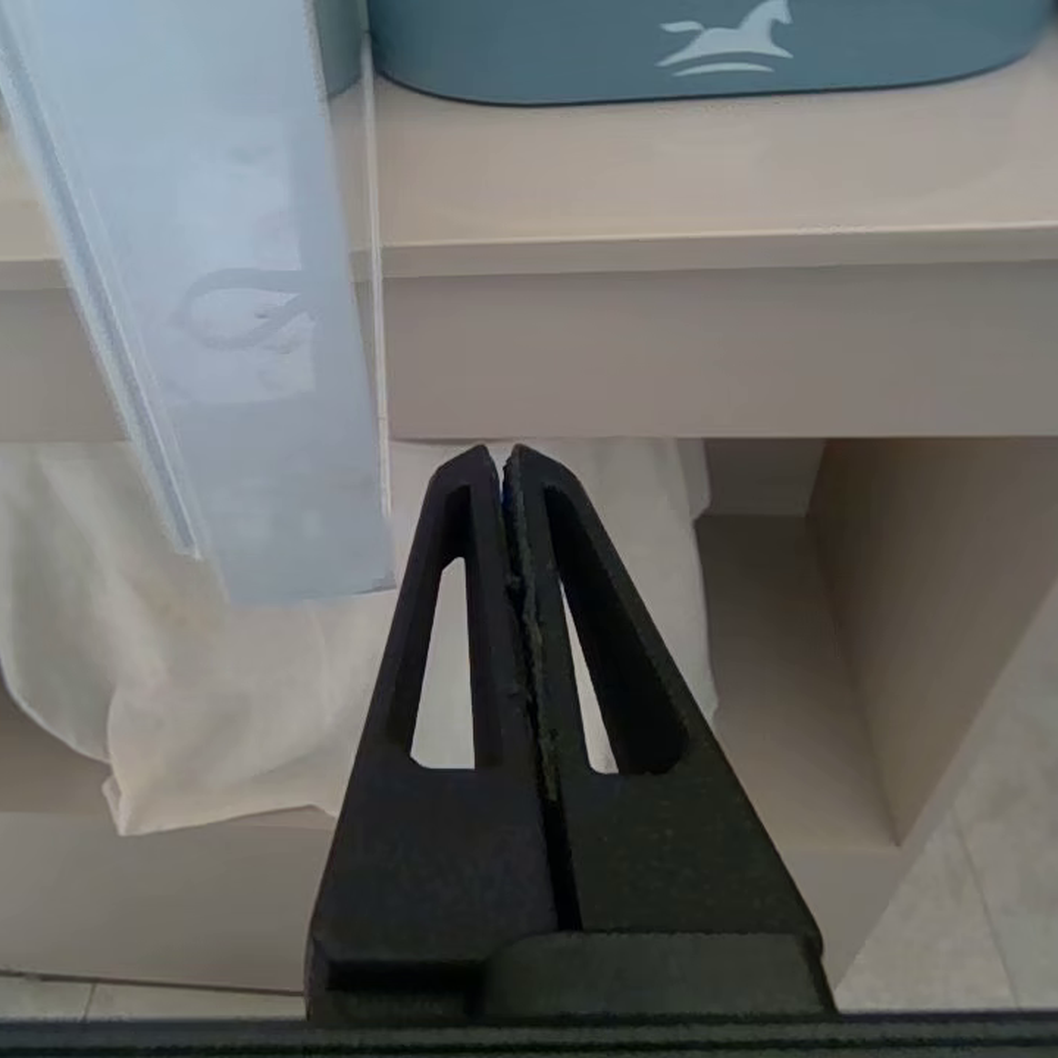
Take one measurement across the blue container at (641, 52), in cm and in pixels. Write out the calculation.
Real size ≈ 29.9 cm
Edges: (375, 52), (1027, 52)
Size in the image = 1027 - 375 = 652 px
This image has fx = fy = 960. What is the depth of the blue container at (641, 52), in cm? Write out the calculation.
Depth = focal length · real size / size in the image = 960 · 29.9 / 652 = 44.0 cm
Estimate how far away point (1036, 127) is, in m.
0.387
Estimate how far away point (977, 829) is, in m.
1.107
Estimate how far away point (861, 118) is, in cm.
40.6
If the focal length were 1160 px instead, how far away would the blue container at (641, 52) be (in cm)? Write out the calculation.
Depth = focal length · real size / size in the image = 1160 · 29.9 / 652 = 53.2 cm
